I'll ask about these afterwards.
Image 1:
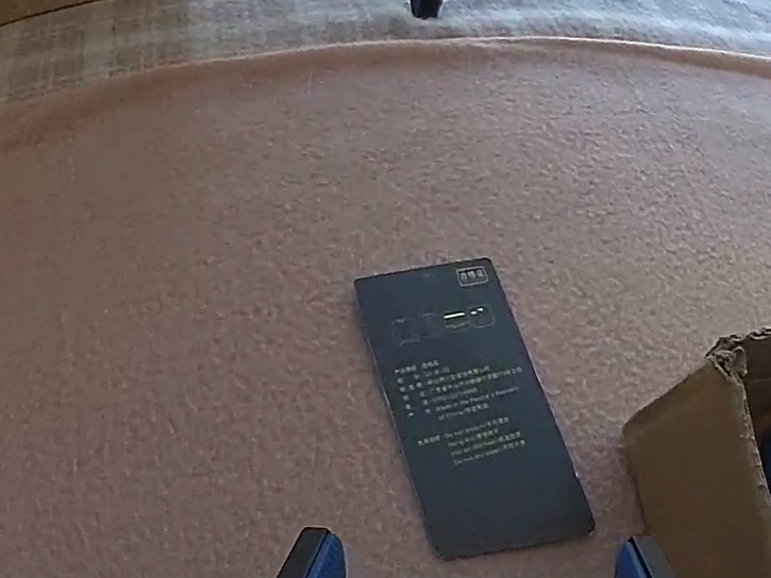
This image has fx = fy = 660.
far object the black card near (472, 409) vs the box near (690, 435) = the black card
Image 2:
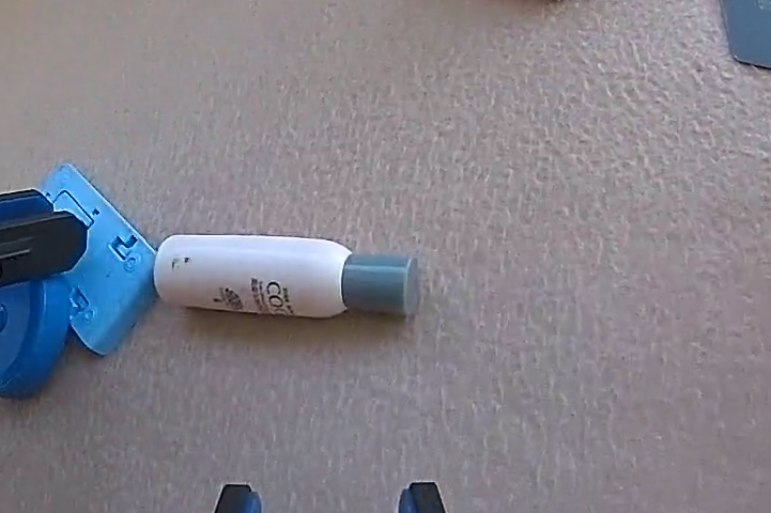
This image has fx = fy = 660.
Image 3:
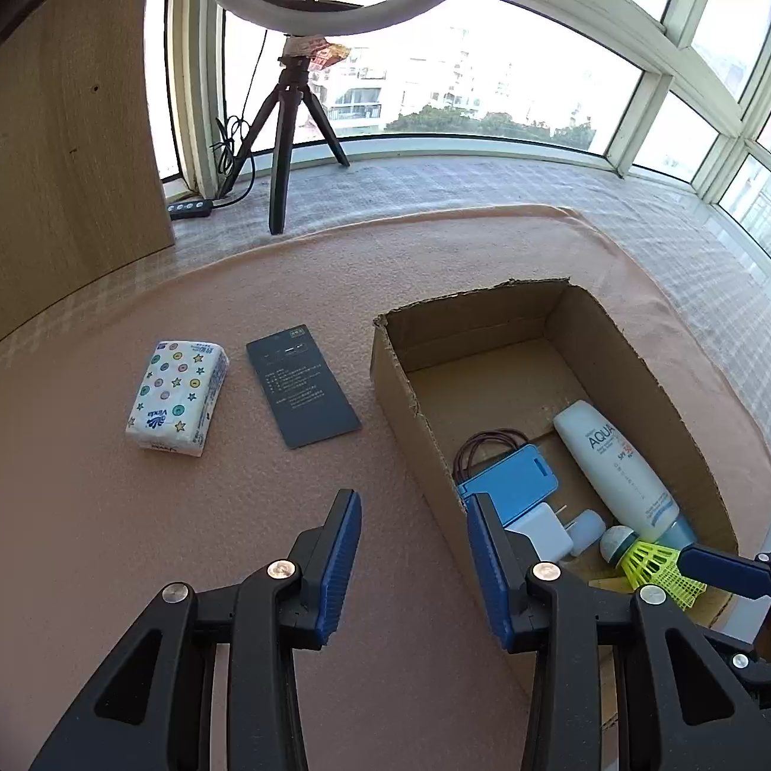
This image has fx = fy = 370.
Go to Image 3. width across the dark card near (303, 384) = 5 cm
